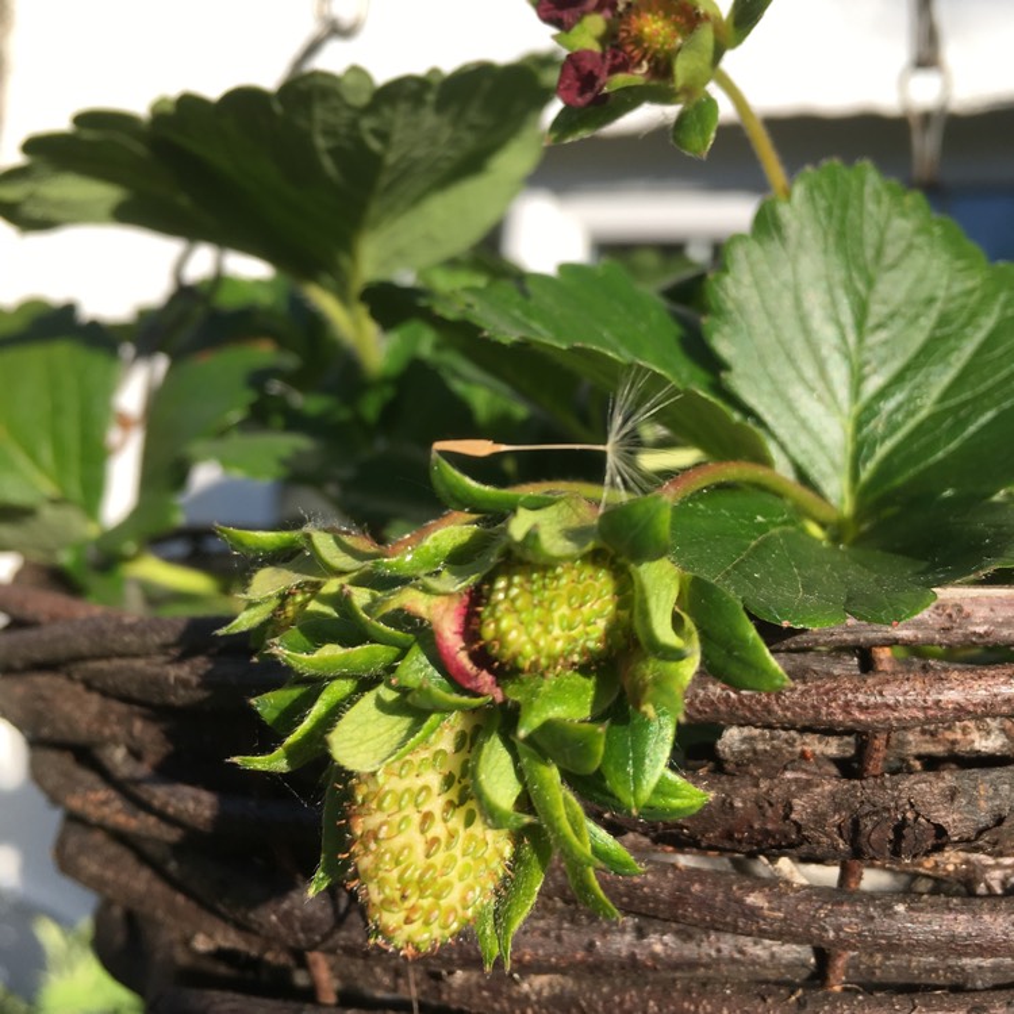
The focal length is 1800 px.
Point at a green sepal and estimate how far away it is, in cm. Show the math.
Location: (522, 884)
Edge pixels: (503, 966), (540, 828)
Size in pixels = √((540 - 503)² + (966 - 828)²) = 143 px
Actual size ≈ 1.4 cm
Depth = focal length · actual size / size in pixels = 1800 · 1.4 / 143 = 17.6 cm
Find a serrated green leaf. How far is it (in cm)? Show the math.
Location: (613, 344)
Edge pixels: (446, 295), (767, 449)
Size in pixels = √((767 - 446)² + (449 - 295)²) = 356 px
Actual size ≈ 4.7 cm
Depth = focal length · actual size / size in pixels = 1800 · 4.7 / 356 = 23.8 cm
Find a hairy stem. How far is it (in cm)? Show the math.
Location: (756, 135)
Edge pixels: (719, 68), (787, 196)
Size in pixels = √((787 - 719)² + (196 - 68)²) = 145 px
Actual size ≈ 2.0 cm
Depth = focal length · actual size / size in pixels = 1800 · 2.0 / 145 = 24.8 cm
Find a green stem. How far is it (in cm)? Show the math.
Location: (751, 479)
Edge pixels: (671, 479), (837, 511)
Size in pixels = √((837 - 671)² + (511 - 479)²) = 169 px
Actual size ≈ 1.9 cm
Depth = focal length · actual size / size in pixels = 1800 · 1.9 / 169 = 20.2 cm
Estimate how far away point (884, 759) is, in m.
0.18
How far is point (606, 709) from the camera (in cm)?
17.0
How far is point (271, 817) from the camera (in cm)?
19.9
